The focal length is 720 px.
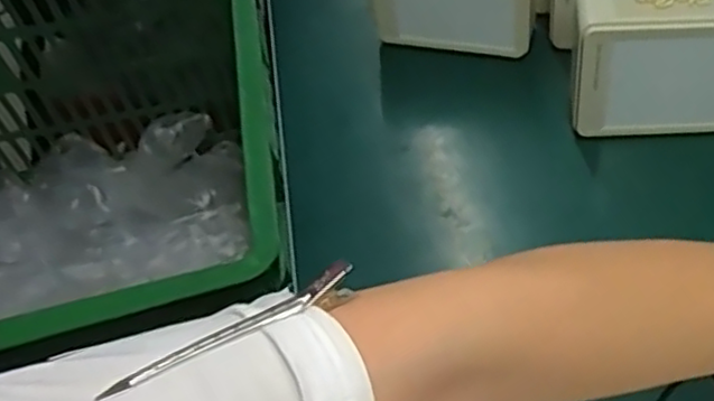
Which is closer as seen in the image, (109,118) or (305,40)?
(305,40)

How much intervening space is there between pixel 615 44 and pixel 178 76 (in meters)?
0.555

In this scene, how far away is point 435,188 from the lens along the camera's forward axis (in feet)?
1.894

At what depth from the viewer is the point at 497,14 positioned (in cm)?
60.6

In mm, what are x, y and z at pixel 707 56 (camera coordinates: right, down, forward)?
(252, -105, 486)

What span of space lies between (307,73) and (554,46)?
22.3cm

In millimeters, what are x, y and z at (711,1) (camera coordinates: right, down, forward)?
(252, -142, 483)

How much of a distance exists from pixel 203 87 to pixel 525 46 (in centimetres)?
42.3

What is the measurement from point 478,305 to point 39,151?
78.7 cm

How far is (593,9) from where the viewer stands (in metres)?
0.501

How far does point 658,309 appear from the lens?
249mm

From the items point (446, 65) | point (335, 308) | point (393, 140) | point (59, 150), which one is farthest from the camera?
point (59, 150)

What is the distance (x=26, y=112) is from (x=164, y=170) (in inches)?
7.03

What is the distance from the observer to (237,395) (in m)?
0.221

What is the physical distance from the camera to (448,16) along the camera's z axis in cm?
62.8

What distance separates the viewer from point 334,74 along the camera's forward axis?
66.7 centimetres

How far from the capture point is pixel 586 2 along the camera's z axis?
1.675 ft

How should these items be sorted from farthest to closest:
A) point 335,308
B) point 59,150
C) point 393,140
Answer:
point 59,150 → point 393,140 → point 335,308

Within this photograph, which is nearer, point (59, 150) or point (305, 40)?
point (305, 40)

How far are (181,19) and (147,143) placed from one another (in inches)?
5.78

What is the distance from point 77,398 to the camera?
213 mm

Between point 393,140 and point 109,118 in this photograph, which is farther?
point 109,118

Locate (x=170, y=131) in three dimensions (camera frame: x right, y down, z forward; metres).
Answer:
(-0.188, -0.071, 0.827)
